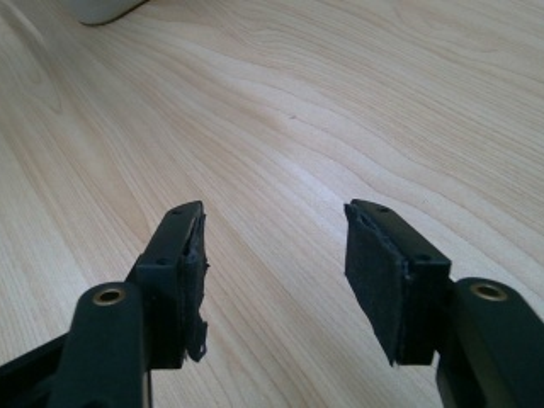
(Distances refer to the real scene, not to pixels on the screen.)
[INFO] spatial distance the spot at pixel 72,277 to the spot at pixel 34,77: 19.3 centimeters
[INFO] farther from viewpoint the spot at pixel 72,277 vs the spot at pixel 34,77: The spot at pixel 34,77
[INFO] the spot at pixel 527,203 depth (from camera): 18.5 centimeters
